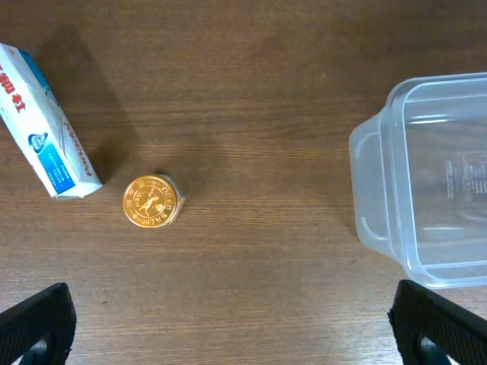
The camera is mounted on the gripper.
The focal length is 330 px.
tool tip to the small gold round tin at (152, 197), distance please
0.156 meters
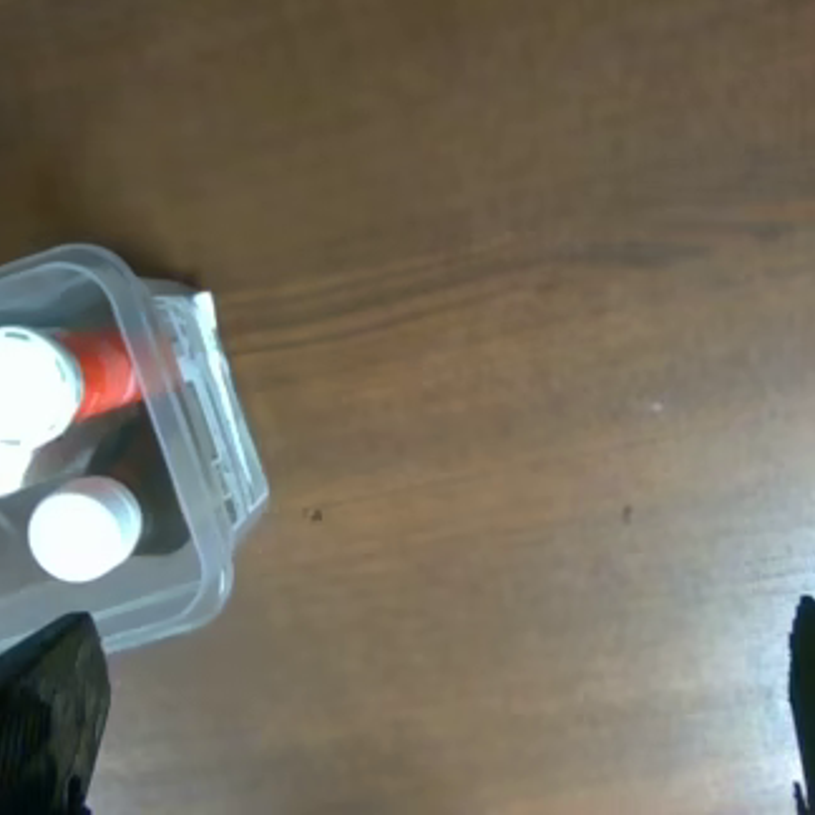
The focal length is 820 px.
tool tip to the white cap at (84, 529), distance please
0.190 meters
